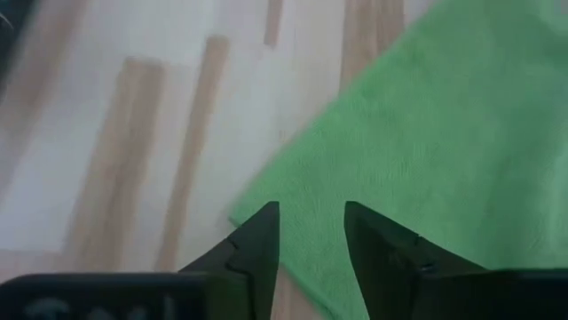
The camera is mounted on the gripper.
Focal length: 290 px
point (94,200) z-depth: 14.1 cm
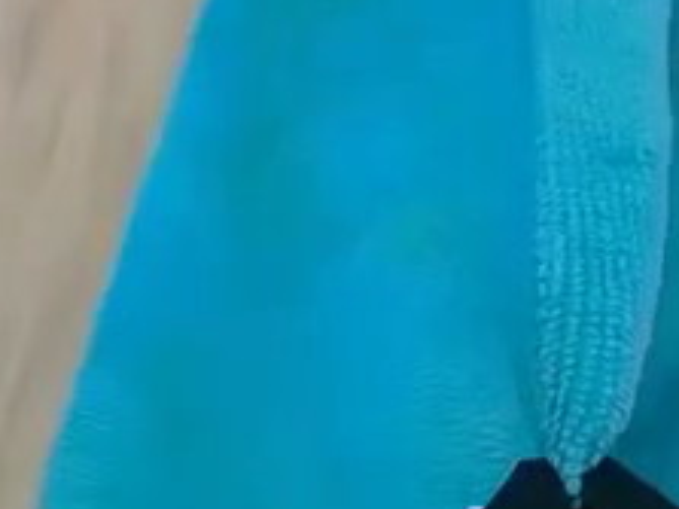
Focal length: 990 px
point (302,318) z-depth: 19.6 cm
